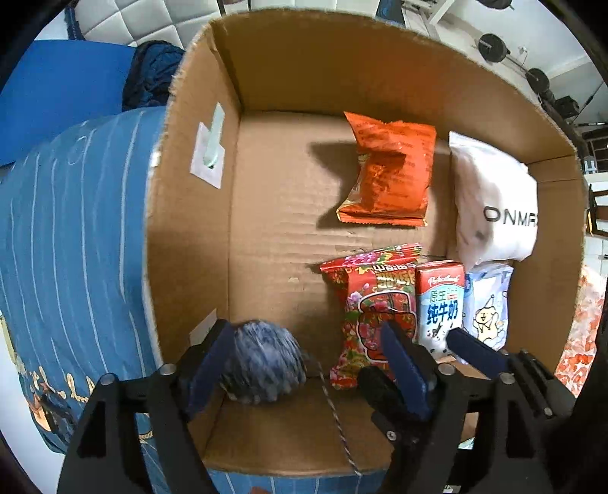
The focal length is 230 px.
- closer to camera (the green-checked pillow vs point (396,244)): Green-checked pillow not found.
